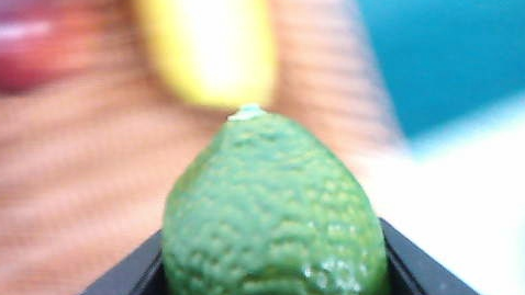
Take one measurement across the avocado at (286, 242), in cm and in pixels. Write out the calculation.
Physical size ≈ 4.3 cm
Opposite edges: (163, 242), (384, 242)
Size in the image = 384 − 163 = 221 px
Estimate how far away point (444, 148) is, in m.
0.292
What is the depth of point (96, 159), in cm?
25.4
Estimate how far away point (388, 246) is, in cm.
10.5
